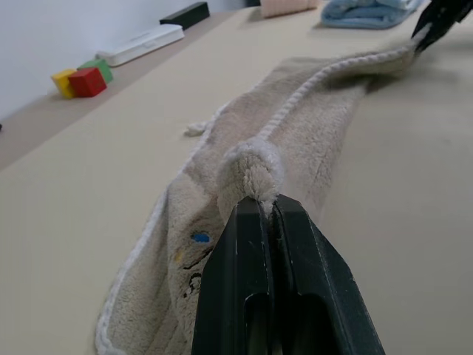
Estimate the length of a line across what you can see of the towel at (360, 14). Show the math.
Actual span ≈ 14.8 cm
Endpoints: (321, 14), (409, 14)
Apparent span = 409 - 321 = 88 px
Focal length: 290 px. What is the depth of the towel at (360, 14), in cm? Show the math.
Depth = focal length × actual span / apparent span = 290 × 14.8 / 88 = 48.8 cm
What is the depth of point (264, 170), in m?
0.091
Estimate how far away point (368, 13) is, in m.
0.495
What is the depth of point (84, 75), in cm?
48.1
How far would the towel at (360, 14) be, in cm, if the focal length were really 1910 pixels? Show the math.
Depth = focal length × actual span / apparent span = 1910 × 14.8 / 88 = 321.2 cm
